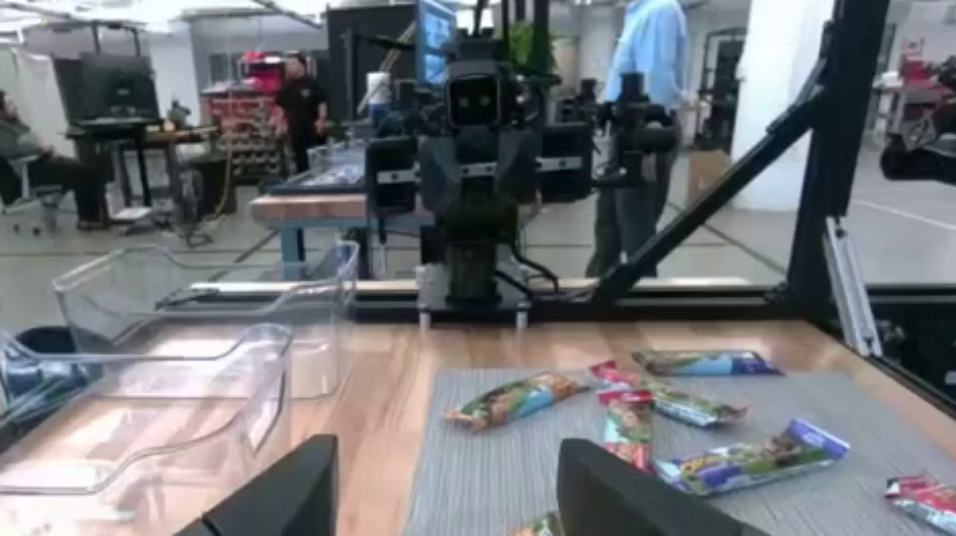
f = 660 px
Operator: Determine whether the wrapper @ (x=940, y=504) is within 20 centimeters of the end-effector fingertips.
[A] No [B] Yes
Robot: [A] No
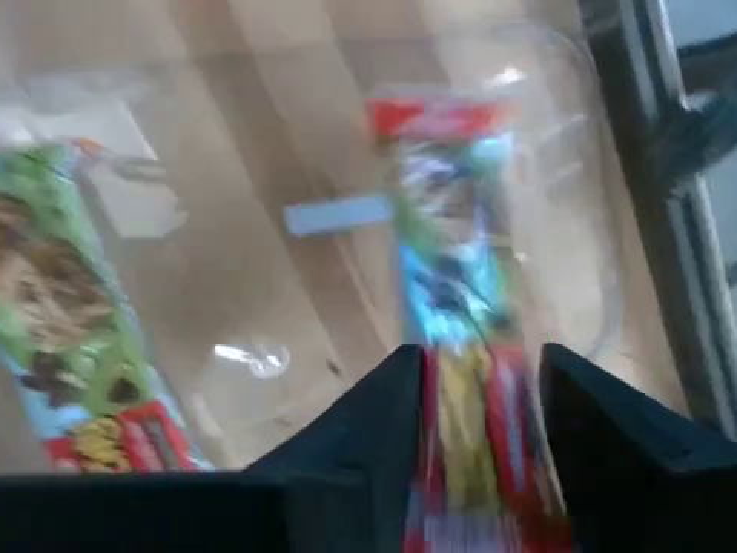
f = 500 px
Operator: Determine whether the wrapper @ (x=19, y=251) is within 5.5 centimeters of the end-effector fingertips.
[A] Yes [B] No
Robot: [B] No
